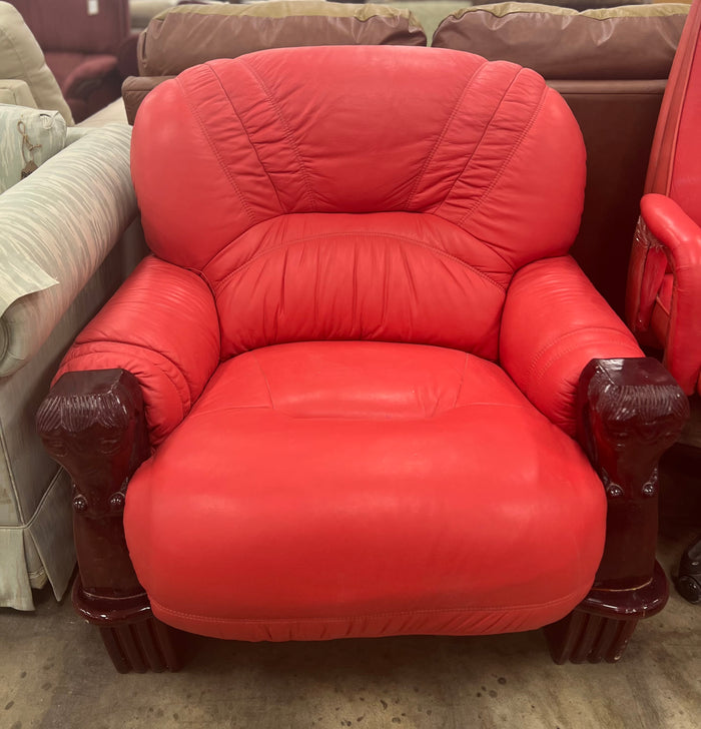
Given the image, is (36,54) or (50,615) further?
(36,54)

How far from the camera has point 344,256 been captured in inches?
57.6

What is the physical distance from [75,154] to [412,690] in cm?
135

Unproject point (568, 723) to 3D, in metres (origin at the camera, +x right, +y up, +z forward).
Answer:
(0.40, -0.66, 1.19)

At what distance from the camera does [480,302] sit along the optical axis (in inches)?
57.0

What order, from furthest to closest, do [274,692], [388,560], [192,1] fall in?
[192,1], [274,692], [388,560]

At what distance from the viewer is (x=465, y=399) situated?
1.26 meters

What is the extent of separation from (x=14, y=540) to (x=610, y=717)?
1185mm

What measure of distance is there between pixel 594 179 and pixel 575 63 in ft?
0.97

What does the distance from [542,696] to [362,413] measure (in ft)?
2.11

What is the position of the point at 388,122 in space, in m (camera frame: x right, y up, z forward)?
(0.08, 0.52, 1.40)

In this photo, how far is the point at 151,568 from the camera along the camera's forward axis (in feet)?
3.37

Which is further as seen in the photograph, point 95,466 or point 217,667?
point 217,667

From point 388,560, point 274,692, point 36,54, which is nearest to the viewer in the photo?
point 388,560

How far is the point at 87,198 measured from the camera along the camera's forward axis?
1368 millimetres

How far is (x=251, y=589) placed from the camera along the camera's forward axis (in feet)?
3.30

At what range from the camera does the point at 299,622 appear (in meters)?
1.05

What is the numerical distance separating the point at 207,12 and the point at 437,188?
75 centimetres

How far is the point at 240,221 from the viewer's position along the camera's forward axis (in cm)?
144

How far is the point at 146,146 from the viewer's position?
4.47ft

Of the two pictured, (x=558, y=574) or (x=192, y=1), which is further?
(x=192, y=1)

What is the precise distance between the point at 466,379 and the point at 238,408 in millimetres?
458

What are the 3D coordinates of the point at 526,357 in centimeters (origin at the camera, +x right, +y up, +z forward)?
(35, 1, 130)
